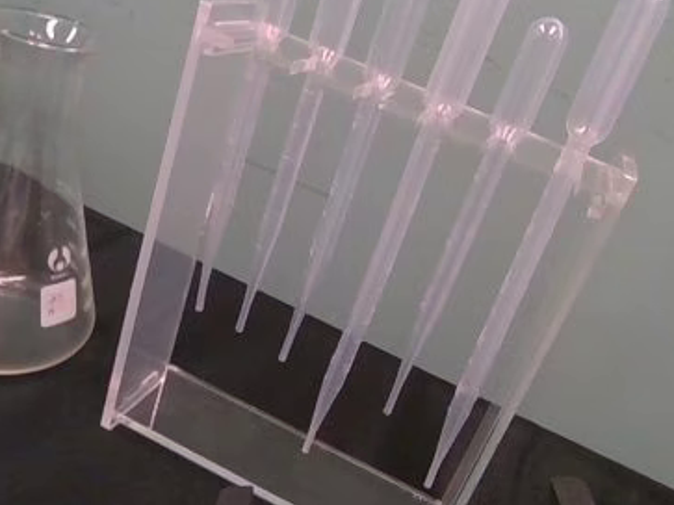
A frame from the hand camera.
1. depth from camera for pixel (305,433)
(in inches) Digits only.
13.8
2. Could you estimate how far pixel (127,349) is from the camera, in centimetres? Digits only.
30.6
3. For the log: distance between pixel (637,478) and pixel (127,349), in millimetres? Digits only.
290
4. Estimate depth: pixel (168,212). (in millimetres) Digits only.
284
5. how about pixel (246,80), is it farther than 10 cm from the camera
yes
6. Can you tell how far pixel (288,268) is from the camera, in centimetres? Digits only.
71.9
